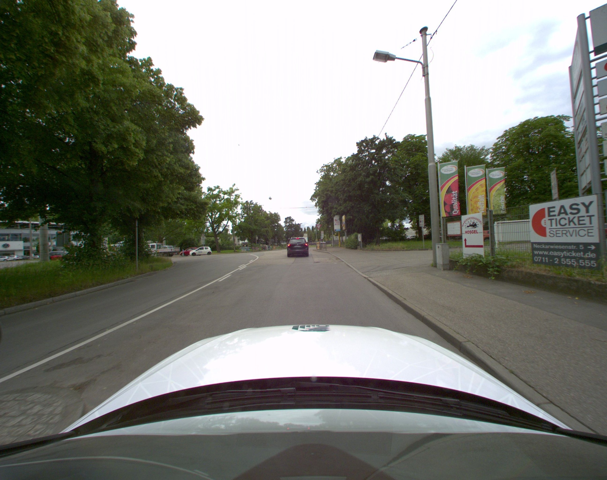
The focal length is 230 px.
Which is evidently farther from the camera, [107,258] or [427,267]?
[107,258]

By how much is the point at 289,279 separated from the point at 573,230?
7385 mm

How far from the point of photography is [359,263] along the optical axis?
39.5 feet

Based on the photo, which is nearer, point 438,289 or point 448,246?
point 438,289

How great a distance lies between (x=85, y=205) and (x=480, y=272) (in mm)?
16982

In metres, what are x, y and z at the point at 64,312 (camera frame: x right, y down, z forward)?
(-6.22, 1.86, 5.82)

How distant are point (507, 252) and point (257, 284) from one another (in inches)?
304

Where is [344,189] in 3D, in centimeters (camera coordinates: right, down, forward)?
(402, -530, 2496)

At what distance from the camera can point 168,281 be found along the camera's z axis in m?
9.83

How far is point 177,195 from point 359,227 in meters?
18.7

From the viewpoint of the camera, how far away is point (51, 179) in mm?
10545

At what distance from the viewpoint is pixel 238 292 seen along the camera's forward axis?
6.79 metres

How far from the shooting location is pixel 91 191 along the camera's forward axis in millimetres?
11490

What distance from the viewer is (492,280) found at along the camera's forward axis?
19.1ft

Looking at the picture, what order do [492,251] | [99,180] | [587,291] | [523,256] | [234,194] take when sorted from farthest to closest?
1. [234,194]
2. [99,180]
3. [492,251]
4. [523,256]
5. [587,291]

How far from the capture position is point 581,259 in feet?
16.3

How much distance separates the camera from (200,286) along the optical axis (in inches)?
322

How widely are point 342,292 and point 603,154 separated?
19.7ft

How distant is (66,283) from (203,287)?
15.3 feet

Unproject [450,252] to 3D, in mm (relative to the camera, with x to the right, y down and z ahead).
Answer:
(5201, 489, 8293)

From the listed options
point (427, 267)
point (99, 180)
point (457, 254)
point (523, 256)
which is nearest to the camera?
point (523, 256)

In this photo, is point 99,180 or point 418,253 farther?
point 418,253

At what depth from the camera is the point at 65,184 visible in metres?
11.1
